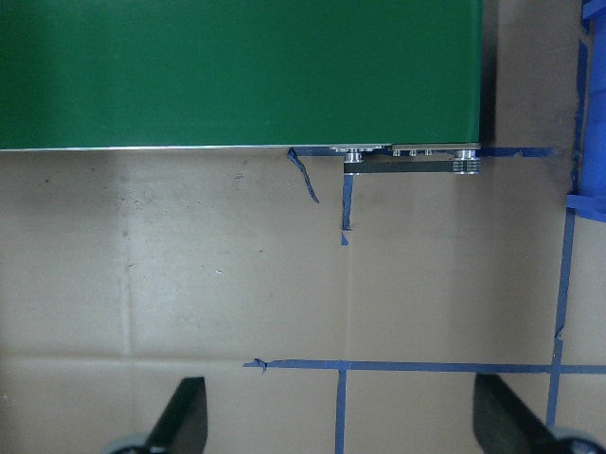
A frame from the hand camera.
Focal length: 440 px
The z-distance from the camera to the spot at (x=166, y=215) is 48 cm.
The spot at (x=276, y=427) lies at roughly 51 cm from the camera.
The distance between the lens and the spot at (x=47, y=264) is 50 cm.
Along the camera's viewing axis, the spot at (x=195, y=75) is 40 cm out.
